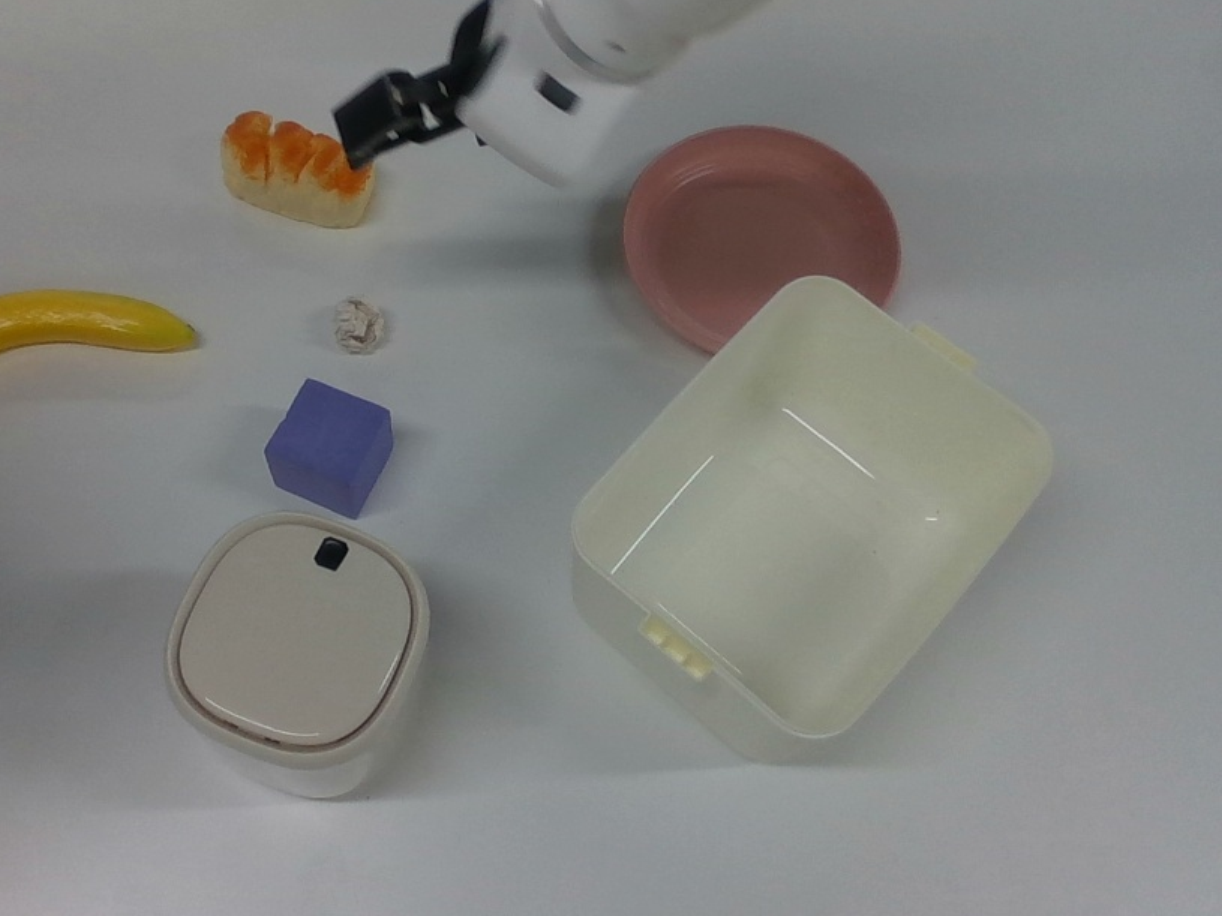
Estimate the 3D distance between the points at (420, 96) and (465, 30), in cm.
4.2
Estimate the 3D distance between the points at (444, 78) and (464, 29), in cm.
3.0
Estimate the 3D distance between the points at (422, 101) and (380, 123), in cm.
2.5
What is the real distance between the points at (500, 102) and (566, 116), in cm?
3.4
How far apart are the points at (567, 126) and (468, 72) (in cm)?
8.9
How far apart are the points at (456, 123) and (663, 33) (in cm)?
16.6
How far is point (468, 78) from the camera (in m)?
0.694
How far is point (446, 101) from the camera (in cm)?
71.4
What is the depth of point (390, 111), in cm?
70.5
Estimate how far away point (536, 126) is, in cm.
62.3
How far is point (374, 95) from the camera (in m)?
0.711
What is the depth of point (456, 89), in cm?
70.6
